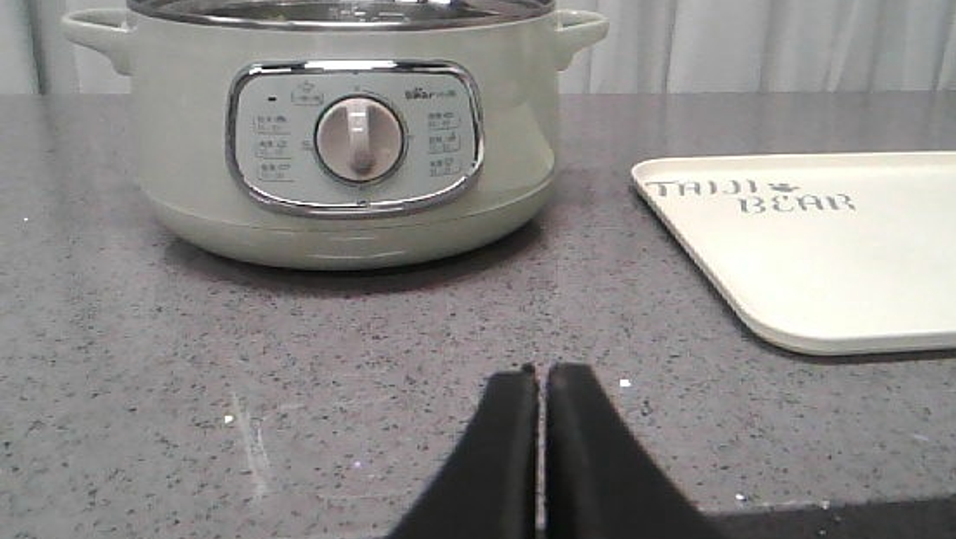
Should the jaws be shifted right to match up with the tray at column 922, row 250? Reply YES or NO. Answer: YES
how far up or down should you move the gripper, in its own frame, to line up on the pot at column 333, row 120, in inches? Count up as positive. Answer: -1.3
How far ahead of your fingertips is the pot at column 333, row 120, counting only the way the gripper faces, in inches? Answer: 11.0
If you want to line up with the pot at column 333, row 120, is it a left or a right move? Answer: left
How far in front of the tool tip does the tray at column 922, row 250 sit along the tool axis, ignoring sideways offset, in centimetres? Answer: 34.7
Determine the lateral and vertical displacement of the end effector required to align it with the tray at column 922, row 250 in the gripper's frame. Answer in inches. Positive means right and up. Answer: [9.0, -5.2]
